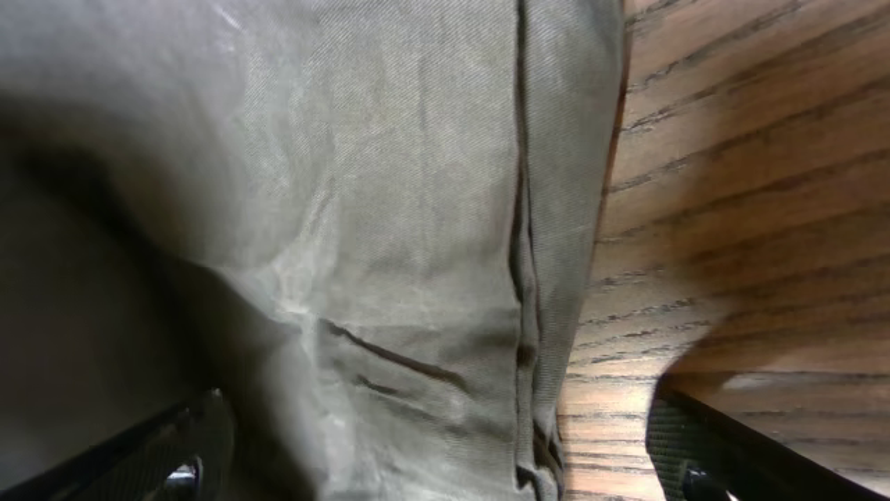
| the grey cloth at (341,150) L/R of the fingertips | Left |
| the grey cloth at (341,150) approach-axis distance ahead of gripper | 38 mm |
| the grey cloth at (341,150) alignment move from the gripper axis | Left by 24 mm, then up by 47 mm |
